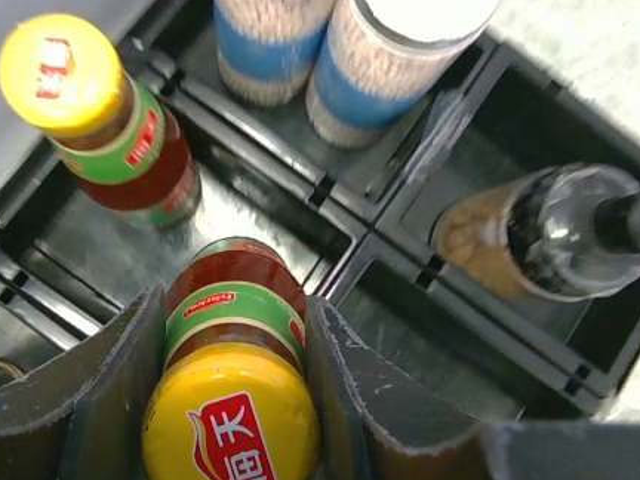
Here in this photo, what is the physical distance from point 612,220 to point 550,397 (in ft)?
0.359

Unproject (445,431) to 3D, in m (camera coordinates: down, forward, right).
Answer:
(0.022, 0.069, 0.014)

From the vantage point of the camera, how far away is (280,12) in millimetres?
249

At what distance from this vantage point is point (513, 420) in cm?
36.3

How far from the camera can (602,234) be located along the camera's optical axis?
24.6cm

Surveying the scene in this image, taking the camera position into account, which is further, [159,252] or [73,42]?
[159,252]

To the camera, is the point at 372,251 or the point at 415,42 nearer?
the point at 415,42

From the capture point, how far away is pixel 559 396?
0.959ft

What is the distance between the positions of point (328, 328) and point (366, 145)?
0.256m

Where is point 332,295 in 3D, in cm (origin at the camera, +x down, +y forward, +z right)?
(2.6, 27.2, 0.5)

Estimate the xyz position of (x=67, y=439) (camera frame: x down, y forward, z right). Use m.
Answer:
(0.023, 0.065, -0.029)

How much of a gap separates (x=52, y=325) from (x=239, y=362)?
0.614 feet

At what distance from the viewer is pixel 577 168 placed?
265 millimetres

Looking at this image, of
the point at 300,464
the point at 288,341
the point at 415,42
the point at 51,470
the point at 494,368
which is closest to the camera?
the point at 51,470

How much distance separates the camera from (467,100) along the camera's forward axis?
0.292 metres

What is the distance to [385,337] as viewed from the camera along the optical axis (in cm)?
35.4

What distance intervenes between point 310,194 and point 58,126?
139 millimetres

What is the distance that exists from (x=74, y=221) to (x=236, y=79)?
0.127 m

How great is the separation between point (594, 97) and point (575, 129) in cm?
10.7

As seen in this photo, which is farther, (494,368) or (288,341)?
(494,368)

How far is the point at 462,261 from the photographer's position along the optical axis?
12.60 inches

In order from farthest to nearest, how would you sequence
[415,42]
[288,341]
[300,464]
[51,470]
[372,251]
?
[372,251]
[415,42]
[288,341]
[300,464]
[51,470]

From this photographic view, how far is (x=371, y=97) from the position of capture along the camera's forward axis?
281 mm
